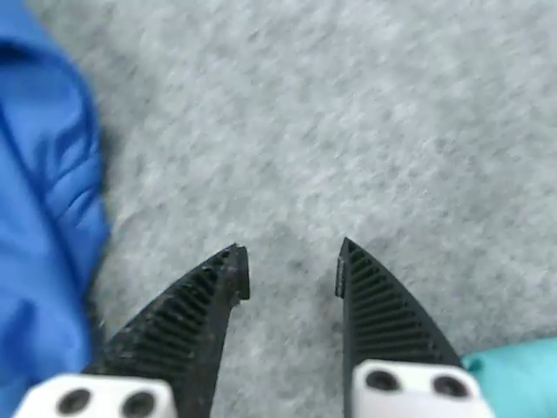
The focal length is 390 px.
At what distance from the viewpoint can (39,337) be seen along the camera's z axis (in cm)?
11.9

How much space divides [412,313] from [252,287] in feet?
0.207

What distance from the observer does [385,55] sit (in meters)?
0.147

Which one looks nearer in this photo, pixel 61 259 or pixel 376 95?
pixel 61 259

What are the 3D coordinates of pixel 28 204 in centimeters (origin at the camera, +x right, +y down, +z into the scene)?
(-7.1, 0.0, 11.4)

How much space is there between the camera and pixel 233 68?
13.7cm

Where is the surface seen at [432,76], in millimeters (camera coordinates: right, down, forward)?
(60, -48, 151)

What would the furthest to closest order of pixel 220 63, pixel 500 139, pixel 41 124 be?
1. pixel 500 139
2. pixel 220 63
3. pixel 41 124

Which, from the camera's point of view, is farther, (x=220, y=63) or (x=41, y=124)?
(x=220, y=63)

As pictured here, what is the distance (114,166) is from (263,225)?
0.180ft

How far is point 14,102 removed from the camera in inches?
4.47

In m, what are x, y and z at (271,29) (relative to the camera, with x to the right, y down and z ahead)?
(-0.001, -0.061, 0.138)

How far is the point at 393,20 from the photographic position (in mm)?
146

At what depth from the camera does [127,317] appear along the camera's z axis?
0.139 m

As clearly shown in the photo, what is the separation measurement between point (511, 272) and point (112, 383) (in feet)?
0.521

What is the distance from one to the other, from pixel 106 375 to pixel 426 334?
0.070m

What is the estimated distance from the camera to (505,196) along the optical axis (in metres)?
0.162

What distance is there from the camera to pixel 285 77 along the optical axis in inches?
5.54

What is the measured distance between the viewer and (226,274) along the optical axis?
117 millimetres

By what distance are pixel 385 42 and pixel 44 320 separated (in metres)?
0.147

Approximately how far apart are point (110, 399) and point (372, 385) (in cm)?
4.9

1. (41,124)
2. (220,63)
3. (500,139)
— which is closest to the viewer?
(41,124)

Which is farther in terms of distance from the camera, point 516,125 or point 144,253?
point 516,125
